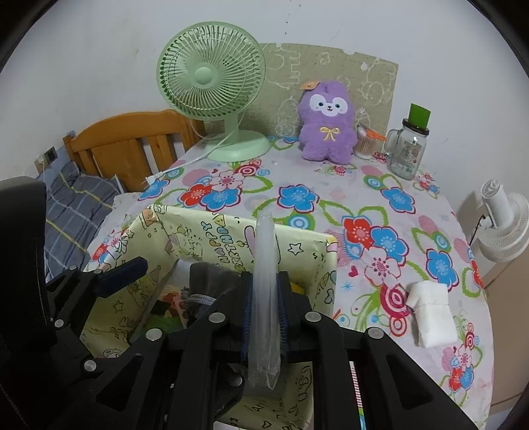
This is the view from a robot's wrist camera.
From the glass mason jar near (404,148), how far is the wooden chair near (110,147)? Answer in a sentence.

distance from the glass mason jar near (404,148) to the wooden chair near (110,147) is roughly 107.4 centimetres

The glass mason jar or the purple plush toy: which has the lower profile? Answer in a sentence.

The one that's less tall is the glass mason jar.

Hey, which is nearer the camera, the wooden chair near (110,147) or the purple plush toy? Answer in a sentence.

Between the wooden chair near (110,147) and the purple plush toy, the lens is nearest to the purple plush toy.

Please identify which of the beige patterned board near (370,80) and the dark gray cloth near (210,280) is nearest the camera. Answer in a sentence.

Depth-wise, of the beige patterned board near (370,80) and the dark gray cloth near (210,280), the nearer is the dark gray cloth.

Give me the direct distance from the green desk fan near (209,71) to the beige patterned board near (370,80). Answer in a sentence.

distance from the green desk fan near (209,71) to the beige patterned board near (370,80) is roughly 41.0 centimetres

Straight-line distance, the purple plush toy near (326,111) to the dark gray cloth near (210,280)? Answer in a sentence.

The straight-line distance between the purple plush toy near (326,111) and the dark gray cloth near (210,280) is 42.9 centimetres.

